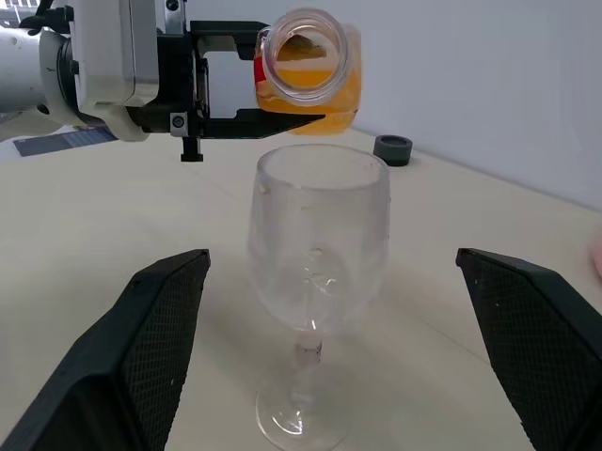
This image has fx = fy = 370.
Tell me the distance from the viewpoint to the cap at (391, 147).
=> around 24.0in
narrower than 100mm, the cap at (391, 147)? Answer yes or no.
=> yes
